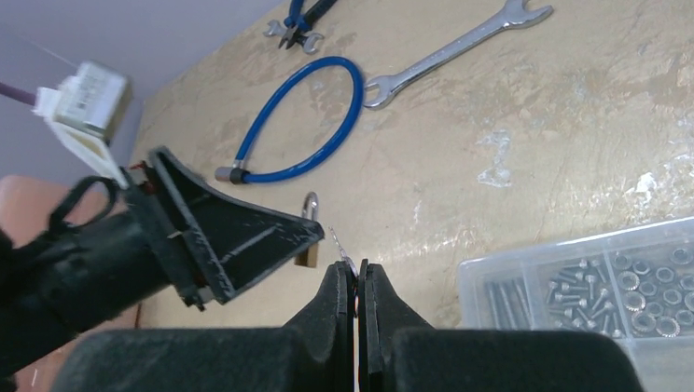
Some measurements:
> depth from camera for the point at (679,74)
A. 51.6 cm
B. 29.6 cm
B
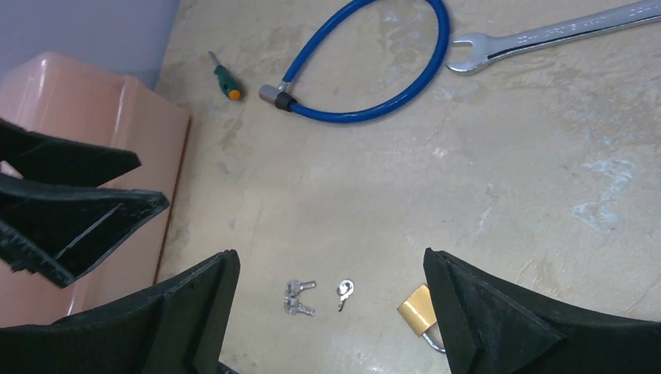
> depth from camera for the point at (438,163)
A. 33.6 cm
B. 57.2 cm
A
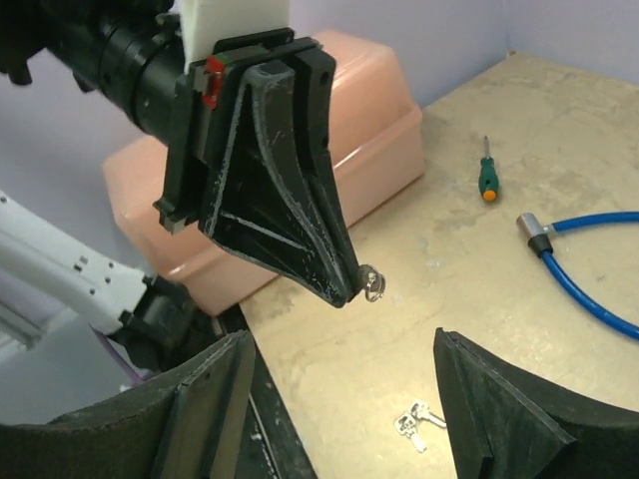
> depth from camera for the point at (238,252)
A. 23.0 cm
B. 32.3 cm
A
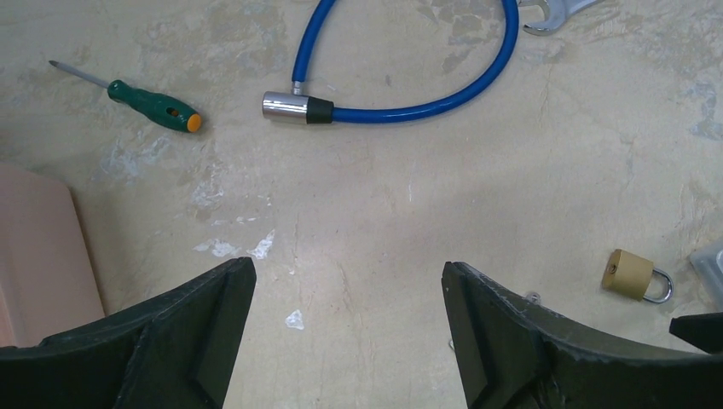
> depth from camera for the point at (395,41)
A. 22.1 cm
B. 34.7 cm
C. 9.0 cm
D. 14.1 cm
B
